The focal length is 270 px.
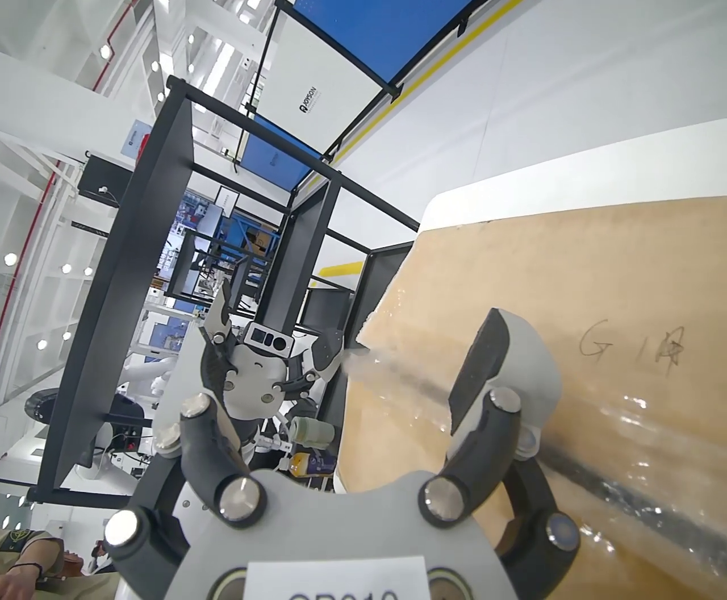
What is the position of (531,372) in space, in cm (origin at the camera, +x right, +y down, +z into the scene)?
(5.0, 2.0, 7.7)

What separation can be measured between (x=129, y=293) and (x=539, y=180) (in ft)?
2.438

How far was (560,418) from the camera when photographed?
0.385 feet

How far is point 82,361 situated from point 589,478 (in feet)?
1.981

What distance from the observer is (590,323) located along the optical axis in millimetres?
119

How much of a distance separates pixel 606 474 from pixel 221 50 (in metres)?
5.795

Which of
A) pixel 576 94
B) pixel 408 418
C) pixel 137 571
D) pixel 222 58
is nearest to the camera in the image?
pixel 137 571

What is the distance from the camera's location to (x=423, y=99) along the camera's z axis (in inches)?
77.15

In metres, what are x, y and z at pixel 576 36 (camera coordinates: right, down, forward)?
(0.943, -1.138, 1.018)

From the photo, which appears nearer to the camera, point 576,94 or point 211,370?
point 211,370

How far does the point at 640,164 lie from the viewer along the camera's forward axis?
0.244m

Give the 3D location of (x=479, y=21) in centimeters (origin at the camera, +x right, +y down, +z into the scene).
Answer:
(83.4, -189.6, 167.2)

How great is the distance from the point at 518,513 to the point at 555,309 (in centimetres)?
9.7

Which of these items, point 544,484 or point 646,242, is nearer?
point 544,484

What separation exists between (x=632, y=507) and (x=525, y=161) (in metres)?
1.317

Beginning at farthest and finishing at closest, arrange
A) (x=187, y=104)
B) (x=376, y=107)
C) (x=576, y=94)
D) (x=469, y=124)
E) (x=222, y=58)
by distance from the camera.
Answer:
1. (x=222, y=58)
2. (x=376, y=107)
3. (x=469, y=124)
4. (x=576, y=94)
5. (x=187, y=104)

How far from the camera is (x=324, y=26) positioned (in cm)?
192.7

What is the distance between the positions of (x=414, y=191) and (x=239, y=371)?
5.417 feet

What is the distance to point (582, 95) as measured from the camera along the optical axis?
93.5 cm

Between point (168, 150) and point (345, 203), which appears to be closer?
point (168, 150)

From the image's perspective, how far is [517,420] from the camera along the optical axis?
6.9 cm

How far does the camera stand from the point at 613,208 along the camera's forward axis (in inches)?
4.95

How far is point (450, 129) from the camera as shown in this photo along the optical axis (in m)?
1.568
